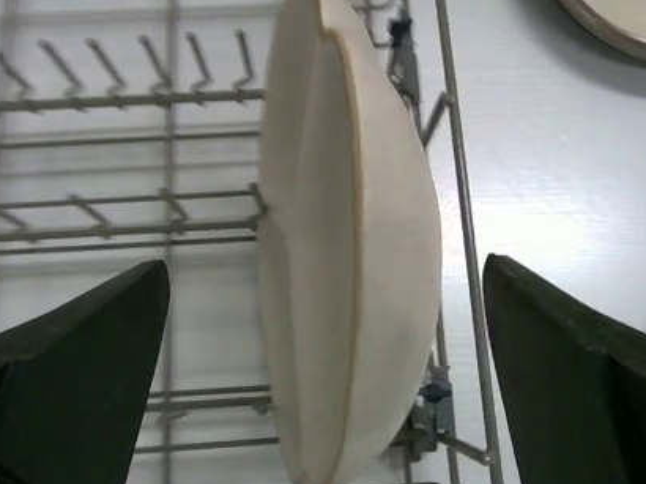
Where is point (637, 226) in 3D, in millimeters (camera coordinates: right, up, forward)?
(215, 11, 416)

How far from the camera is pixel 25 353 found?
0.093 m

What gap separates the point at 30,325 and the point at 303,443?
0.156 m

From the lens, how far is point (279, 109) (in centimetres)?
30.2

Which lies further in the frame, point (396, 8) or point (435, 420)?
point (396, 8)

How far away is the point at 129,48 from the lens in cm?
43.7

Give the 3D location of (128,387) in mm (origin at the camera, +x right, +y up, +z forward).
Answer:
(-38, -28, 127)

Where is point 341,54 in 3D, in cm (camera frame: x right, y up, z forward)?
(0.5, 5.6, 18.3)

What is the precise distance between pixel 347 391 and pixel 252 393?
0.724ft

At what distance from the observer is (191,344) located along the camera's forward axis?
0.395 metres

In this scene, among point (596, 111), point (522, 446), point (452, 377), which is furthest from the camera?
point (596, 111)

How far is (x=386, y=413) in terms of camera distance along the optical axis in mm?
191

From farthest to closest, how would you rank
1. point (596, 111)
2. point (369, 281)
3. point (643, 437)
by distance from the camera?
1. point (596, 111)
2. point (369, 281)
3. point (643, 437)

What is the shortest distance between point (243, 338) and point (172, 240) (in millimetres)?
77

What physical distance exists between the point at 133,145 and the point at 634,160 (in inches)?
13.72

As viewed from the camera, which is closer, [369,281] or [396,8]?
[369,281]

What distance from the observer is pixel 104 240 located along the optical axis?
41.1cm

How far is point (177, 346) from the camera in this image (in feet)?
1.296

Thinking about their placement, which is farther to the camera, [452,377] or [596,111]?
[596,111]

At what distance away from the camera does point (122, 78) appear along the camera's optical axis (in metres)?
0.432

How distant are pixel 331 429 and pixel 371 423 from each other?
16 mm

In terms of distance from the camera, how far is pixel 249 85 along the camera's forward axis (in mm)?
429

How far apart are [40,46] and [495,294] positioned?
41.2 cm
